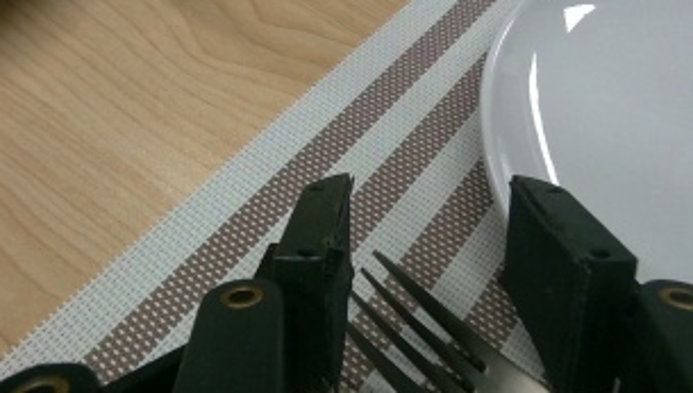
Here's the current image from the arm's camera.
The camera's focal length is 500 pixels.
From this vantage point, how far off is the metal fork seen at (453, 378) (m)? 0.118
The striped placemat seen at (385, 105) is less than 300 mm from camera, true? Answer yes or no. Yes.
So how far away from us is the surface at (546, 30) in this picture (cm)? 16.2
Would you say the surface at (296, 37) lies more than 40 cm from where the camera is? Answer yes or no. No.
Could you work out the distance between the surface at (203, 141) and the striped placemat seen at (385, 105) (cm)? 5.9
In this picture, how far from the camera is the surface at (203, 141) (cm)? 15.7
